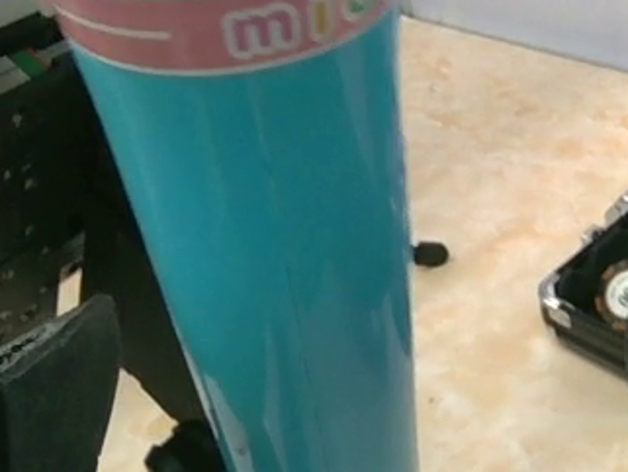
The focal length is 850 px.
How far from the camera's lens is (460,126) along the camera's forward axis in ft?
2.25

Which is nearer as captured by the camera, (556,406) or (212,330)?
(212,330)

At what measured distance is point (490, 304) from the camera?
506 mm

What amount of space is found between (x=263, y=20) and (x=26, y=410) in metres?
0.06

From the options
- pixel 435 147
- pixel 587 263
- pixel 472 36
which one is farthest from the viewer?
pixel 472 36

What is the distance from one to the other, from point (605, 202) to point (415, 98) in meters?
0.24

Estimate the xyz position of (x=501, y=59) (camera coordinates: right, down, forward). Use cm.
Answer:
(17.5, -16.3, 76.4)

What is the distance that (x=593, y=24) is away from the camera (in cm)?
72.2

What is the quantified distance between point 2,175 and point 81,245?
0.04 metres

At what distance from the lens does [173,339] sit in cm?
20.6

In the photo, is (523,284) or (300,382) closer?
(300,382)

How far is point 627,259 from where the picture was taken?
45.4cm

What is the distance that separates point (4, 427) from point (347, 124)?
0.06m

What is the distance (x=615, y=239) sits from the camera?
0.47 metres

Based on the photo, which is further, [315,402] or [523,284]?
[523,284]

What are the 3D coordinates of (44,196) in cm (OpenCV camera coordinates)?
(-5.6, -0.8, 18.4)

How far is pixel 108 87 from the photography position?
98 millimetres

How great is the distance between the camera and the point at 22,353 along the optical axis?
0.389ft

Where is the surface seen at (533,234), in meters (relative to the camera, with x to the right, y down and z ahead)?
(0.145, -0.001, 0.548)

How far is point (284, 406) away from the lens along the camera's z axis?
12.3 centimetres

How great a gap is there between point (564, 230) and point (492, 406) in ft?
0.51

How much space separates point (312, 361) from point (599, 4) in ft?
2.21

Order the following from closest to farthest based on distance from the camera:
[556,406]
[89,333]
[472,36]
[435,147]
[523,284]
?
[89,333], [556,406], [523,284], [435,147], [472,36]
